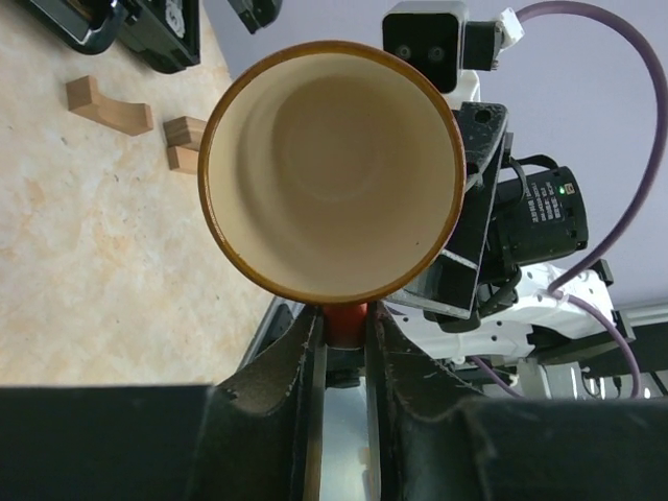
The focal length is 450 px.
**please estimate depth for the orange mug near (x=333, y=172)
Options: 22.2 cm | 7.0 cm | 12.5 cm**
12.5 cm

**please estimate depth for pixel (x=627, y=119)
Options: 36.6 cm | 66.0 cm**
66.0 cm

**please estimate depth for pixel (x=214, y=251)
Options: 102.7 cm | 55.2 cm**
55.2 cm

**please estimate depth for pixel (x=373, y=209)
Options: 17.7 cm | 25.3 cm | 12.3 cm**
12.3 cm

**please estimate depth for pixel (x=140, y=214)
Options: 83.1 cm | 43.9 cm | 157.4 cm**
43.9 cm

